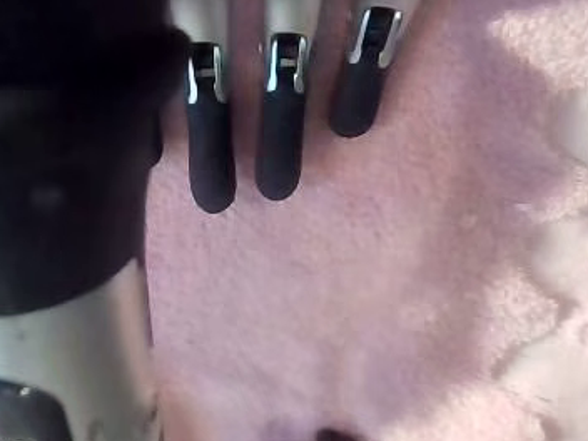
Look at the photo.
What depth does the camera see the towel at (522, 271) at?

7.4 inches

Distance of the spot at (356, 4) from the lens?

4.7 inches

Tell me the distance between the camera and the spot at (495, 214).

6.9 inches

